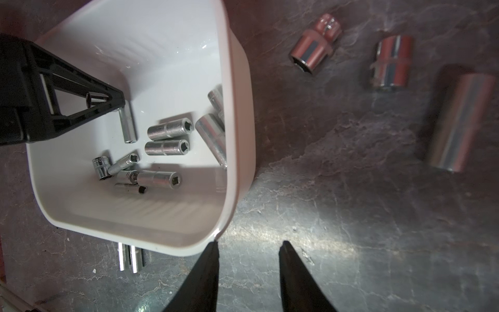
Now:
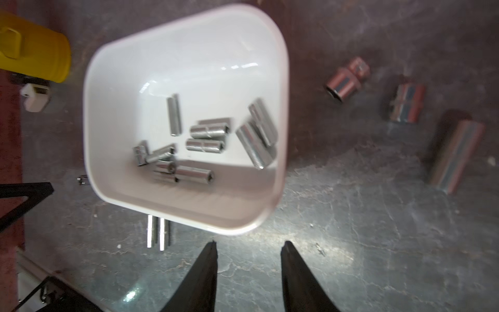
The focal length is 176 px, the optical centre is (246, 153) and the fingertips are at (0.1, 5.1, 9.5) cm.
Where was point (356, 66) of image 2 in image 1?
[325, 26]
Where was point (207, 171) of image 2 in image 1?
[171, 173]
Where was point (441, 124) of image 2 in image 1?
[437, 85]
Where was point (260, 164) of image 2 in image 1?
[224, 161]
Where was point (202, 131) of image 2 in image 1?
[161, 131]
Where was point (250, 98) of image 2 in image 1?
[210, 85]
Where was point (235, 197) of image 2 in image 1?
[205, 204]
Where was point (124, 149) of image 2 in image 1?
[84, 162]
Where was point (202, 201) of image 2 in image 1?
[167, 212]
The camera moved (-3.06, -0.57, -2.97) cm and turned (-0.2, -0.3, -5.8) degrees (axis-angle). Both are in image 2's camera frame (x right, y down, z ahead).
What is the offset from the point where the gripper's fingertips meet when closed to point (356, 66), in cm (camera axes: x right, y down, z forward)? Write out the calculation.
In image 1: (325, 26)
Lens distortion: small
Corrected for the turn = (325, 26) rotated by (0.2, 0.3, 5.8) degrees = (339, 33)
Shift in y = 33 - 66 = -33 px
Pixels from centre = 33 - 153 = -120 px
Depth = (focal length * move down - pixels from centre * move ahead) / shift = (176 * (-0.57) - (-120) * (-2.97)) / (-33) = (-100.32 - 356.4) / (-33) = -456.72 / (-33) = 13.8 cm
Right of the camera ~ 8.7 cm
Down from the camera ~ -6.4 cm
From the fingertips = (right, down, depth) - fingertips = (8.7, -6.4, 13.8) - (0.1, 5.1, 9.5) = (8.6, -11.5, 4.3) cm
Is that point where the fingertips would close? no
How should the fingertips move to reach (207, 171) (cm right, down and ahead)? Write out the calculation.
In image 1: (171, 173)
Lens distortion: small
Corrected for the turn = (171, 173) rotated by (0.2, 0.3, 5.8) degrees = (171, 165)
Shift in x = 171 - 207 = -36 px
Pixels from centre = 171 - 246 = -75 px
Depth = (focal length * move right - pixels from centre * move ahead) / shift = (176 * (-3.06) - (-75) * (-2.97)) / (-36) = (-538.56 - 222.75) / (-36) = -761.31 / (-36) = 21.1 cm
Right of the camera ~ -4.6 cm
Down from the camera ~ 2.0 cm
From the fingertips = (right, down, depth) - fingertips = (-4.6, 2.0, 21.1) - (0.1, 5.1, 9.5) = (-4.7, -3.1, 11.6) cm
Is that point where the fingertips would close? no
